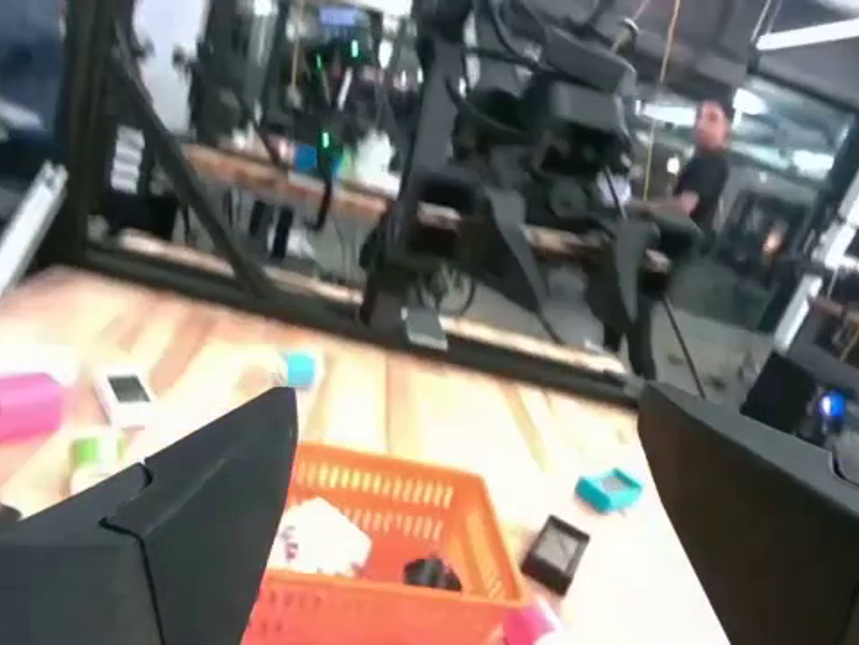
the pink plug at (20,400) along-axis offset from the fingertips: 0.227m
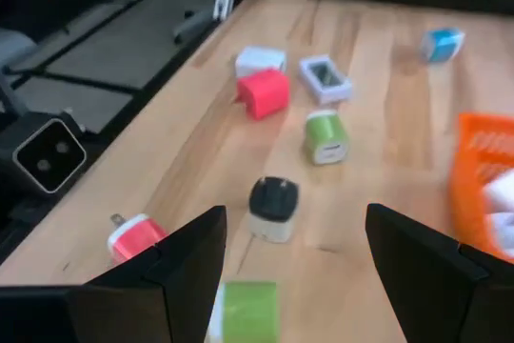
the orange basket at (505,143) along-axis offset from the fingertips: 0.115m
